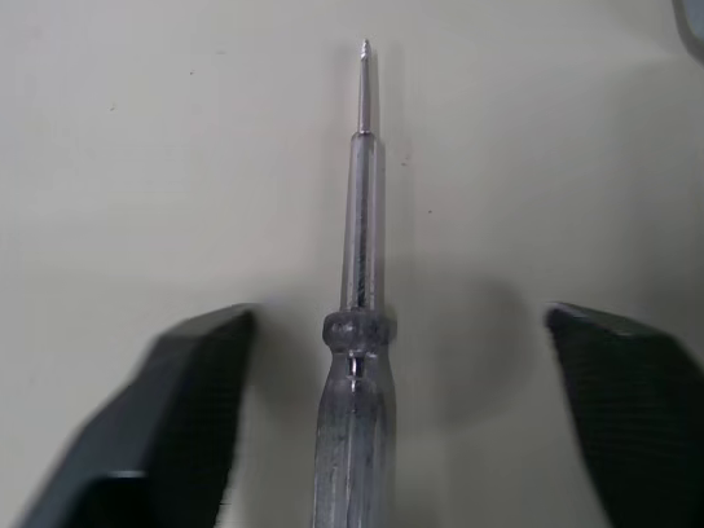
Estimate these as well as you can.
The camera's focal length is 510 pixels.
quick q: the spot at (289,453) under 1.7 inches from the cam? Answer yes or no. Answer: No.
Roughly how far is the spot at (685,87) from the spot at (291,289) in the actual scene? Answer: Roughly 4.0 inches.
The spot at (282,523) from the spot at (289,453), distance? Answer: Roughly 0.5 inches.
From the camera's point of view, which is nearer: the spot at (685,87) or the spot at (282,523)? Answer: The spot at (282,523).
